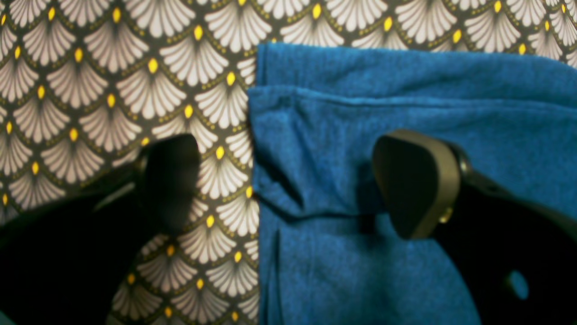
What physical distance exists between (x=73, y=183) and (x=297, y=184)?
12.2 centimetres

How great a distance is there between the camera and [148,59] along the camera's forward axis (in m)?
0.125

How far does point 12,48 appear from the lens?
12.2 centimetres

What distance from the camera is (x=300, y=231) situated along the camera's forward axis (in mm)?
132

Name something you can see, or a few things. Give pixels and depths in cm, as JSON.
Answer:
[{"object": "folded cloth", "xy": [405, 90], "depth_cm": 13.0}]

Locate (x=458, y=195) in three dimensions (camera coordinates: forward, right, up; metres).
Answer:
(0.067, 0.045, -0.008)

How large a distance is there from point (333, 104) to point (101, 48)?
122mm

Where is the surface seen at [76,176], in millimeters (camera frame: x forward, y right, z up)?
(131, -118, -6)

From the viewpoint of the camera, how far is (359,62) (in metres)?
0.127

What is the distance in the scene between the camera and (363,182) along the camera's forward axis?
0.442ft

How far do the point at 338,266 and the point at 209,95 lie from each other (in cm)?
11.5

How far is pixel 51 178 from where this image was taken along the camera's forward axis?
131 millimetres

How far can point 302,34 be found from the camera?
12.9 centimetres

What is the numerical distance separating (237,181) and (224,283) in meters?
0.063

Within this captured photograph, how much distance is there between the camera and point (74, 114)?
12.7 cm
